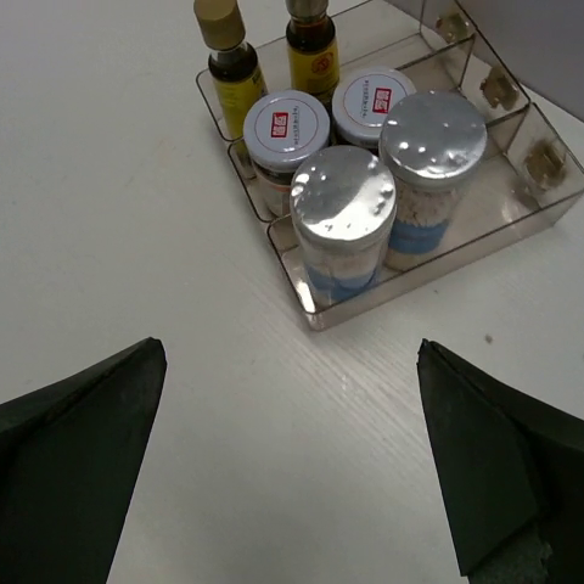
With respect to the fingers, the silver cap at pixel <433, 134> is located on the right.
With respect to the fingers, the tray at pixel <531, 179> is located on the right.
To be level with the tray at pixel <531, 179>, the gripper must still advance 0.24m.
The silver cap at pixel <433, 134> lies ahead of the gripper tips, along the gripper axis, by 0.15m.
